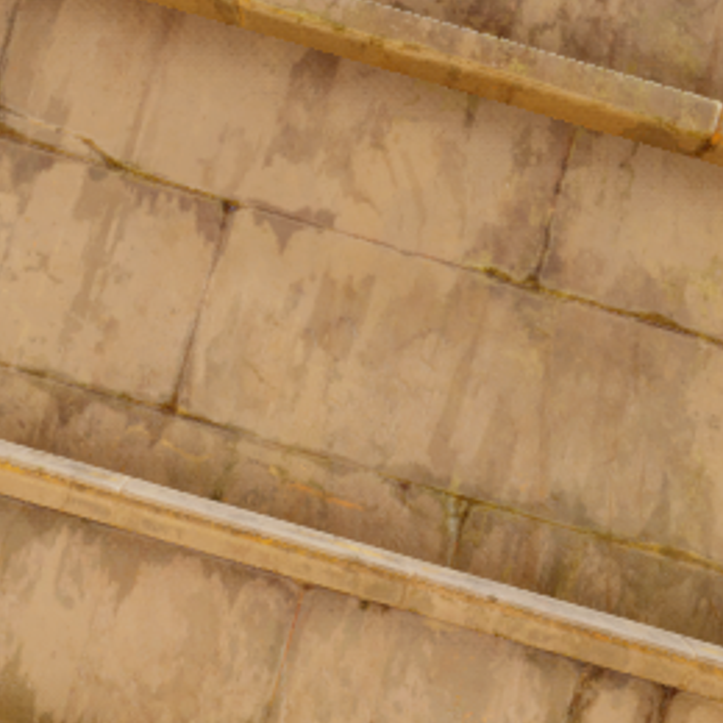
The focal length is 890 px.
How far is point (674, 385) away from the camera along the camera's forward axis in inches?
101

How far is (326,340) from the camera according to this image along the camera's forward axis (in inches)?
98.1

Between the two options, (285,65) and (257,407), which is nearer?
(257,407)

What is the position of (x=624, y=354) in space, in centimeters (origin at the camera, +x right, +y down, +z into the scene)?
(72, -1, 257)

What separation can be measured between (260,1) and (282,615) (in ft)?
5.37

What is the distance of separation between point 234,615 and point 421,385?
0.82 m

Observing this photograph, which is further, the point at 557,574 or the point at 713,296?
the point at 713,296

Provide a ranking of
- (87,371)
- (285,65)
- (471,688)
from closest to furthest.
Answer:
1. (471,688)
2. (87,371)
3. (285,65)

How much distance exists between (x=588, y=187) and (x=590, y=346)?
1.49ft

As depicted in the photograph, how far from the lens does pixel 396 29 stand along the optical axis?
251 cm

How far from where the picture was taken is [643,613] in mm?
2465

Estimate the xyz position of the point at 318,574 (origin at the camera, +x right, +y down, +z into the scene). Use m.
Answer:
(-0.11, 0.54, 2.18)

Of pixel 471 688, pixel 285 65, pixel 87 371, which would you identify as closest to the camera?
pixel 471 688

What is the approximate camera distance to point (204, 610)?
2.15 m

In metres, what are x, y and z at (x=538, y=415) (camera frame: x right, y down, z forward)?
(0.48, 0.16, 2.52)

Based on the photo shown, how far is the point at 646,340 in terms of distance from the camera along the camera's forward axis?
2.58 m

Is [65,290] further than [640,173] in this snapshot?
No

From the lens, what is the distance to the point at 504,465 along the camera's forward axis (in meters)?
2.49

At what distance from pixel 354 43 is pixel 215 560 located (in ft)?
4.76

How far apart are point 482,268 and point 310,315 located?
0.50 metres

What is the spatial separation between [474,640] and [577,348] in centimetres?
87

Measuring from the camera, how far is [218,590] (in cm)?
216

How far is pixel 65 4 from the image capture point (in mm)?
2563
